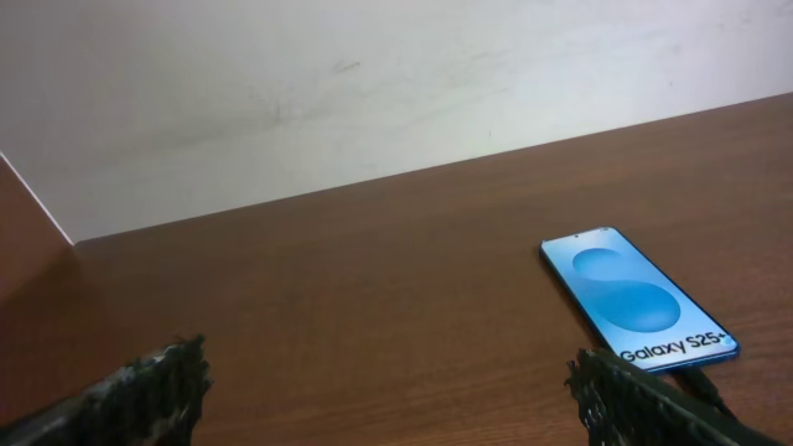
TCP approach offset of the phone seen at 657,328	14.7 centimetres.
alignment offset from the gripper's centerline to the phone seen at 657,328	Right: 18.2 centimetres and down: 11.6 centimetres.
